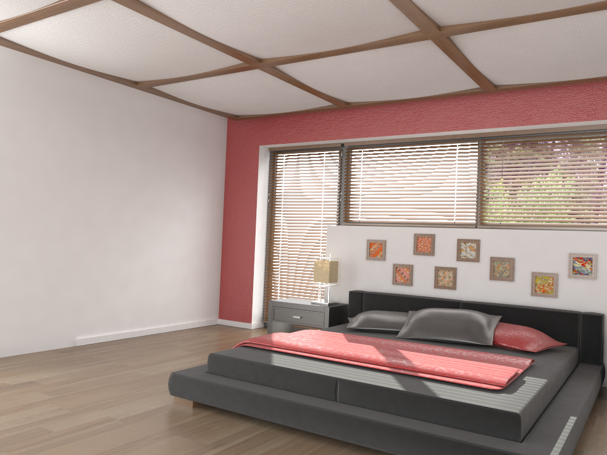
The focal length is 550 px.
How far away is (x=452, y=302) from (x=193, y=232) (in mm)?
2950

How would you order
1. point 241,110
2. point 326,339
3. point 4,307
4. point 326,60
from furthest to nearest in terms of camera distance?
point 241,110 → point 4,307 → point 326,60 → point 326,339

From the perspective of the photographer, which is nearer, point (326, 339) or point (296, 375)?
point (296, 375)

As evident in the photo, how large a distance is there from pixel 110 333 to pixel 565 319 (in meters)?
4.00

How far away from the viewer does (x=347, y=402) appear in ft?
9.38

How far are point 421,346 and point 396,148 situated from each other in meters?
2.46

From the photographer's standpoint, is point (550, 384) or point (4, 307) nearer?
point (550, 384)

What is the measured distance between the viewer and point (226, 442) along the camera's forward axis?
2.75 m

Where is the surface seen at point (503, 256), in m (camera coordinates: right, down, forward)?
(1.71, 0.25, 4.68)

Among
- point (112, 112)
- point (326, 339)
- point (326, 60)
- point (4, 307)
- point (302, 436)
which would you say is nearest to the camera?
point (302, 436)

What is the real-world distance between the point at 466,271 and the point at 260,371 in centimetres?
242

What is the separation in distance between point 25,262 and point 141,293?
50.0 inches

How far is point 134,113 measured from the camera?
17.7 ft

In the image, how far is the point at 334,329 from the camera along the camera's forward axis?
177 inches

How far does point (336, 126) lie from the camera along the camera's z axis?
5742mm

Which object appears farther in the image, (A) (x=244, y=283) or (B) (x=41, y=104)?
(A) (x=244, y=283)

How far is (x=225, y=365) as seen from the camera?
332 centimetres

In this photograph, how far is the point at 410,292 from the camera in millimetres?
5113

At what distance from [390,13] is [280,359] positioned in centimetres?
214

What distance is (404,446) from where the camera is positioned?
2.52 m

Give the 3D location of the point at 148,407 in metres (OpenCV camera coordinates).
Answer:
(-0.92, 1.07, 3.25)

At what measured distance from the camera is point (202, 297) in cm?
627

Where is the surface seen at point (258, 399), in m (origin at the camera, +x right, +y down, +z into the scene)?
(-0.25, 0.94, 2.98)
